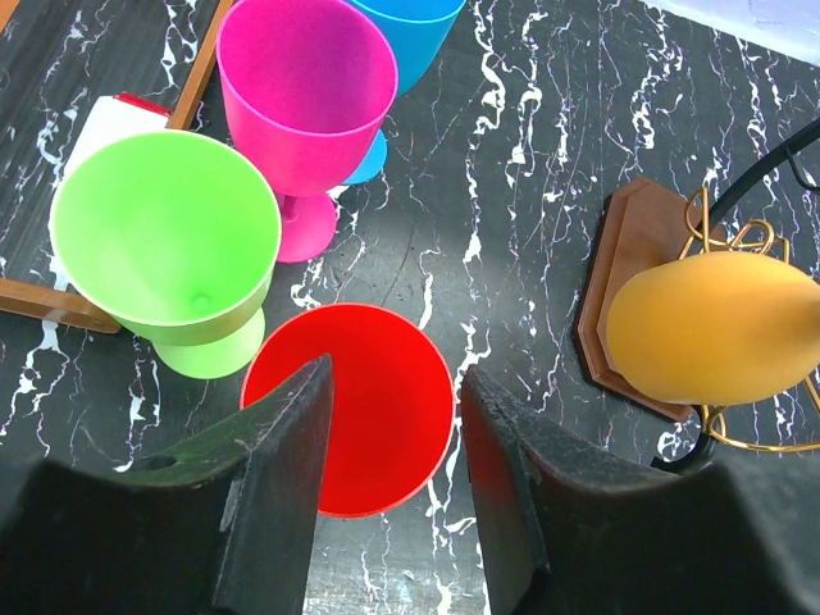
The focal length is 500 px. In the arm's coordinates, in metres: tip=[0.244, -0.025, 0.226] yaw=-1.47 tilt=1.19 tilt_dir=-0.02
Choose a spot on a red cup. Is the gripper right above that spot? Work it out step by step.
Red cup: at (393, 397)
Spot straight below the gripper: (310, 425)
Error right in the picture ≈ 0.024 m
Error up in the picture ≈ 0.005 m
Picture right, in the arm's axes = (cos(yaw), sin(yaw)) = (cos(-1.47), sin(-1.47)) = (0.101, -0.995)
Picture up, in the arm's axes = (-sin(yaw), cos(yaw)) = (0.995, 0.101)
Move = error right × picture right + error up × picture up = 0.024 × (0.101, -0.995) + 0.005 × (0.995, 0.101) = (0.007, -0.023) m
New position = tip + move = (0.244, -0.025) + (0.007, -0.023) = (0.251, -0.048) m
Distance to move = √(0.007² + (-0.023)²) = 0.024 m
Lined up (within 0.02 m)? 0.024 ≥ 0.02, so no
